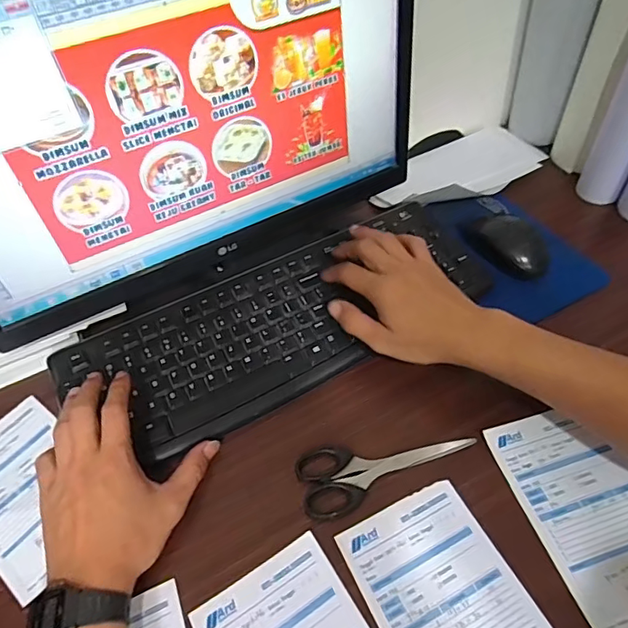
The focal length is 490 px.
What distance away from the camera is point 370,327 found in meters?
0.448

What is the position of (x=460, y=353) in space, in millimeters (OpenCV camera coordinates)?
(125, 33, 419)

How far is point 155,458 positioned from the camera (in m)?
0.423

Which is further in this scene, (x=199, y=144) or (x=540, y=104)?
(x=540, y=104)

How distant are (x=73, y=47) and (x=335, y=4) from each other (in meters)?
0.201

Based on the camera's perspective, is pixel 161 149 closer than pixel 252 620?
No

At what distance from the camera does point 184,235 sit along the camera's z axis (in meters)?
0.458

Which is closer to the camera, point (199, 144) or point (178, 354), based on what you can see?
point (199, 144)

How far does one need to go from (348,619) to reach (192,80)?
1.352ft

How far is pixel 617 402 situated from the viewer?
37.0 centimetres

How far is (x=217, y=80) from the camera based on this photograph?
0.384 metres

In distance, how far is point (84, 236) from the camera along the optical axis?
15.96 inches

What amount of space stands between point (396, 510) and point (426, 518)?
0.024 m

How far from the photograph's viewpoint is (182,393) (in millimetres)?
453

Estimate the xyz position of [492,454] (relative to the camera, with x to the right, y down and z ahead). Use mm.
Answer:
(152, 120, 420)

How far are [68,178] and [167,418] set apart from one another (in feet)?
0.704

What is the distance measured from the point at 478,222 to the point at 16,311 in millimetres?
488

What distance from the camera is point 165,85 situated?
36.7 cm

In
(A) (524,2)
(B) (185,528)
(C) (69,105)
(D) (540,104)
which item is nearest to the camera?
(C) (69,105)

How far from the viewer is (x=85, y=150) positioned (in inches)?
14.43

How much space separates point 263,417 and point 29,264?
0.771 feet

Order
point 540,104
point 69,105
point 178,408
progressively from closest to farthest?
point 69,105 → point 178,408 → point 540,104

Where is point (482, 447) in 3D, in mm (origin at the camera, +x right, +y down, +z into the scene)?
(146, 115, 426)
